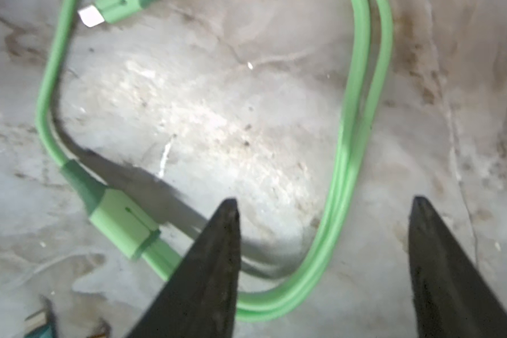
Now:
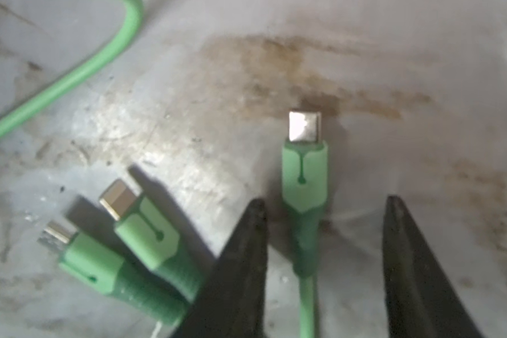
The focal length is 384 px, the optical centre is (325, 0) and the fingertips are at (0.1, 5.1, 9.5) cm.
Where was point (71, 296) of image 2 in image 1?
[105, 130]
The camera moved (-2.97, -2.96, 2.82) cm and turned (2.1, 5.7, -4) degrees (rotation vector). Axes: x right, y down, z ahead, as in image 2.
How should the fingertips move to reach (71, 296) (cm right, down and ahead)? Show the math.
Match in image 1: (105, 130)
Lens distortion: small
With the camera's turn undone = (105, 130) rotated by (-2.1, -5.7, 4) degrees = (38, 137)
Disparity in y = 137 - 296 = -159 px
Pixels from centre = 137 - 0 = 137 px
Depth = (focal length * move down - pixels from centre * move ahead) / disparity = (384 * (-2.96) - 137 * 2.82) / (-159) = (-1136.64 - 386.34) / (-159) = -1522.98 / (-159) = 9.6 cm
Right of the camera ~ -6.4 cm
Down from the camera ~ 6.9 cm
From the fingertips = (right, down, depth) - fingertips = (-6.4, 6.9, 9.6) - (0.1, 5.1, 9.5) = (-6.5, 1.8, 0.1) cm
Between the fingers? no
